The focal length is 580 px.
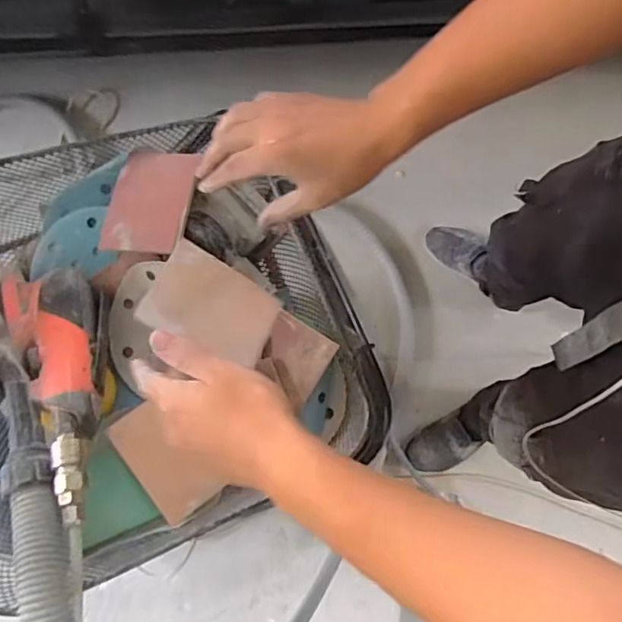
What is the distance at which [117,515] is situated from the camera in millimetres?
491

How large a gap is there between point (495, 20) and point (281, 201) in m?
0.198

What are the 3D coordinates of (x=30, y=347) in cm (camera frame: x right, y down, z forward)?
(-23.2, 3.1, 48.0)

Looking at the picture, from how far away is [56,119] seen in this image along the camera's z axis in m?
1.420

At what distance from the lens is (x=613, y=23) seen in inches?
14.40

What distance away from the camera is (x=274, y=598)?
120.2cm

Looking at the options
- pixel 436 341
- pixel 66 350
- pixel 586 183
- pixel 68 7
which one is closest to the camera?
pixel 66 350

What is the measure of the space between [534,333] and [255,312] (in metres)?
0.981

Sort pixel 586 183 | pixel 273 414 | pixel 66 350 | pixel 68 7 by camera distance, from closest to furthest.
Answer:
pixel 273 414, pixel 66 350, pixel 586 183, pixel 68 7

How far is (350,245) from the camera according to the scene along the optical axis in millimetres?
1313

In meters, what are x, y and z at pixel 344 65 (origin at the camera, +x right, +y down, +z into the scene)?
(0.077, -0.573, 1.355)

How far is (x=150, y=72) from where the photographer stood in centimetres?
140.0

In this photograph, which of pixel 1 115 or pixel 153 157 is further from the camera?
pixel 1 115

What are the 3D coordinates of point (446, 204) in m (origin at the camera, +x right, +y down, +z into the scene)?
(0.325, -0.256, 1.390)

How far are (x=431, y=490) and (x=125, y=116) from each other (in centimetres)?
115.3

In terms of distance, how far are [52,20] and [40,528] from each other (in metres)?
0.970

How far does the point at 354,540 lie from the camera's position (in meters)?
0.329

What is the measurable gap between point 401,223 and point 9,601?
111.9 centimetres

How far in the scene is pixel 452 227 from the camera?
4.471ft

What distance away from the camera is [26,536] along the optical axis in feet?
1.377

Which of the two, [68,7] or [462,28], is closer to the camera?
[462,28]

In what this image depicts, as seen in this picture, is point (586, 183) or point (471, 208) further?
point (471, 208)

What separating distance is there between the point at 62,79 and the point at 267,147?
1.226 meters
